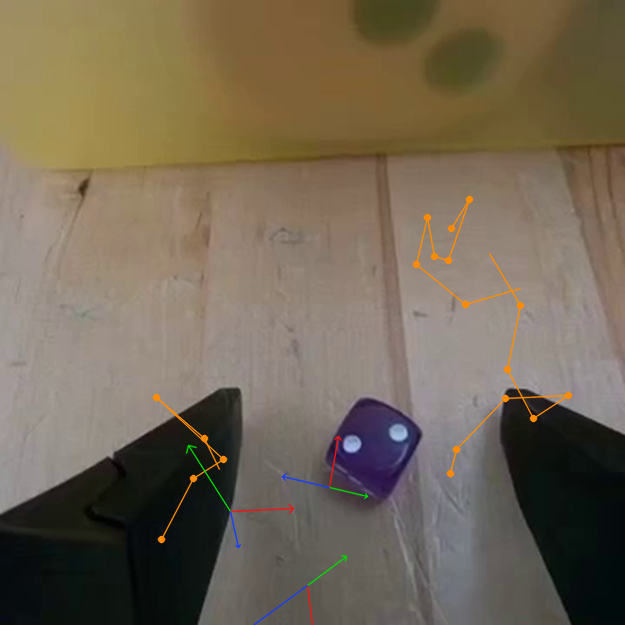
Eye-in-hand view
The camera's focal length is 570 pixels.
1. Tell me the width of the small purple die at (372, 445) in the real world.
0.014 meters.
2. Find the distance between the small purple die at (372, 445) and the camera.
0.098 meters.
